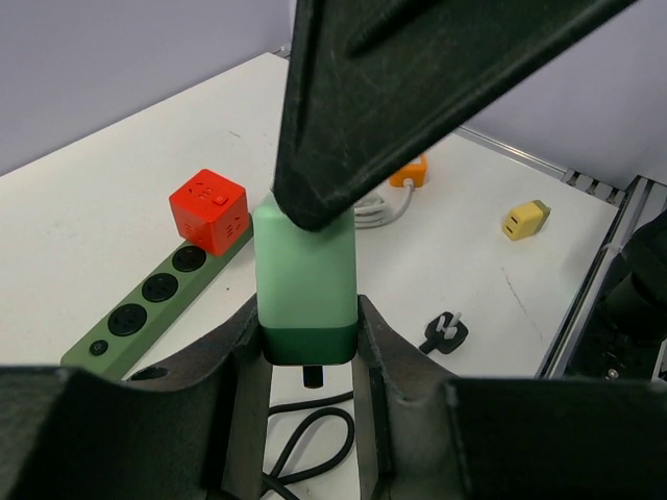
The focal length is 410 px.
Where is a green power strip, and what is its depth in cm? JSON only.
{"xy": [117, 343], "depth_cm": 38.3}
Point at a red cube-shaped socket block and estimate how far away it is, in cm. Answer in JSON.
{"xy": [210, 207], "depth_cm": 41.5}
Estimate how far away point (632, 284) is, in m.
0.402
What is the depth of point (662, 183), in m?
0.608
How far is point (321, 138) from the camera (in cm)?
8.4
